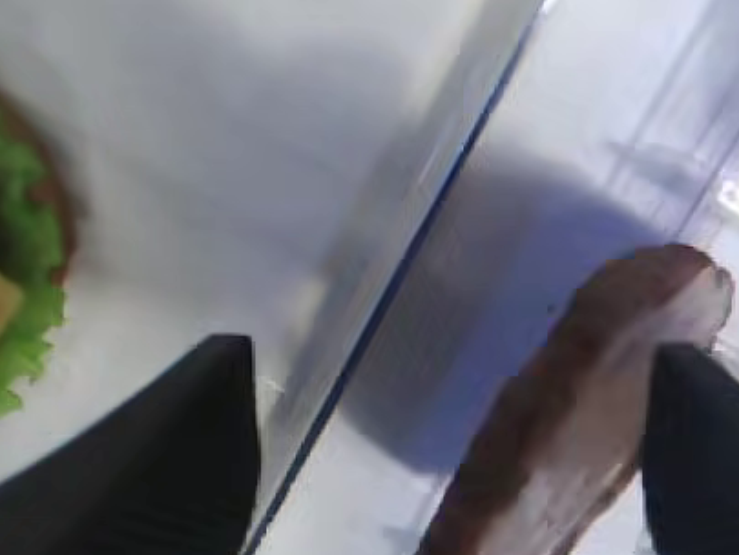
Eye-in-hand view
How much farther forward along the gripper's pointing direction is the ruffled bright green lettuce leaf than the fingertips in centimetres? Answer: 9.5
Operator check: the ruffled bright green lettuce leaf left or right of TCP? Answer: left
